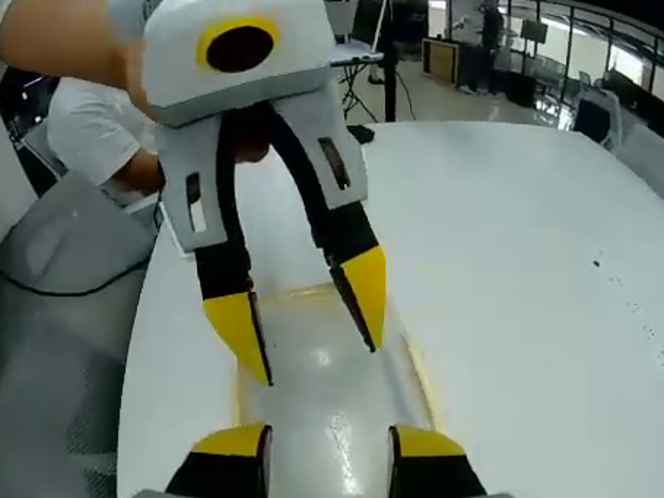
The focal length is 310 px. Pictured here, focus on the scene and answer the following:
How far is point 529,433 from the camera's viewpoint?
7.11 inches

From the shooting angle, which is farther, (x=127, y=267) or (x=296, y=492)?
(x=127, y=267)

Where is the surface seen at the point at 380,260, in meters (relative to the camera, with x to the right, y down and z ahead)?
(0.022, 0.005, 0.139)

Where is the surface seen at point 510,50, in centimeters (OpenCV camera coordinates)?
(282.9, -324.2, 353.9)

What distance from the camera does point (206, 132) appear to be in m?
0.12

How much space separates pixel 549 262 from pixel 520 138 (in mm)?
468

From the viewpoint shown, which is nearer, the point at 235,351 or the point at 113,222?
the point at 235,351

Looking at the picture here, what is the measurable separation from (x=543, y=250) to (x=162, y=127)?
418mm

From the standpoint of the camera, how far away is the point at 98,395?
23.1cm

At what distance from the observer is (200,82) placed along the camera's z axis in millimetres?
92

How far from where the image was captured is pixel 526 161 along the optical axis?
1.730 ft

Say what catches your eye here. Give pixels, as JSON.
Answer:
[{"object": "clear container", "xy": [324, 444]}]

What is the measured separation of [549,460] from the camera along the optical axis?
15.8cm

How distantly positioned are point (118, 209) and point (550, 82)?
18.847ft

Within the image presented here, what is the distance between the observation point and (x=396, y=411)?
0.21 meters

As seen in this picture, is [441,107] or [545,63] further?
[545,63]

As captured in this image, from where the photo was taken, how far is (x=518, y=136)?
633 millimetres

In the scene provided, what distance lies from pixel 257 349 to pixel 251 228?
287 millimetres
